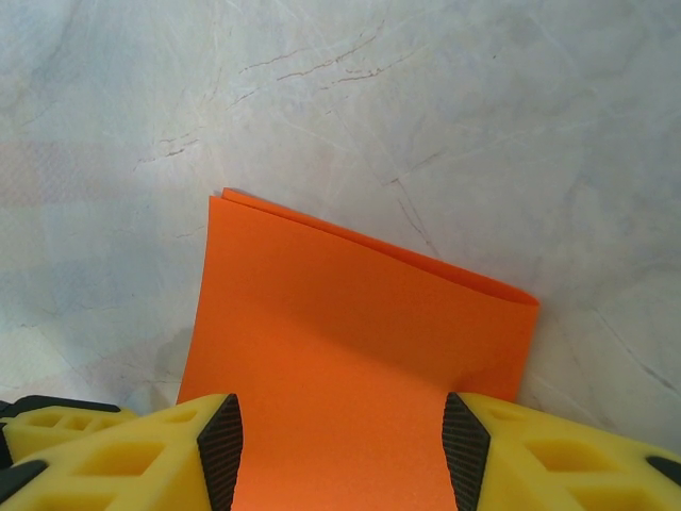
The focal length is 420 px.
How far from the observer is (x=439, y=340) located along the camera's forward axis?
0.299ft

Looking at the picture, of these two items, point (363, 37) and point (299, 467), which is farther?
point (299, 467)

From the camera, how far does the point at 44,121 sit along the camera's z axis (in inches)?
7.40

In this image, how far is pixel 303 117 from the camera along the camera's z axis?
0.104 metres

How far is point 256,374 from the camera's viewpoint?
12.9cm

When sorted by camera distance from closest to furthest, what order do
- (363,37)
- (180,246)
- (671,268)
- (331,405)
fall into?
(671,268), (363,37), (331,405), (180,246)

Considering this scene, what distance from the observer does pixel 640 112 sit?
65 millimetres

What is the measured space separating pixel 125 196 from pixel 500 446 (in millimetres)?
151

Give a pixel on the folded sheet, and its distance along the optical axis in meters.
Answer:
(351, 341), 0.105 meters

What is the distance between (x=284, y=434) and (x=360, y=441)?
28 millimetres

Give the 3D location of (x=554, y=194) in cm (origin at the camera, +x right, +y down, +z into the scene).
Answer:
(3.9, -1.1, 7.4)

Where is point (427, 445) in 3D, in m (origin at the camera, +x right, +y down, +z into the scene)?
(0.021, 0.044, 0.097)

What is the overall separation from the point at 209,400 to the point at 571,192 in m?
0.080

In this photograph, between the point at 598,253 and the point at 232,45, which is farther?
the point at 232,45

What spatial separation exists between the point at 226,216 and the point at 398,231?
57 millimetres

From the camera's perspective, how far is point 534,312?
0.080m

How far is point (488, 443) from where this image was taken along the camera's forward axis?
0.221 feet

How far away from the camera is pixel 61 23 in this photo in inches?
6.46
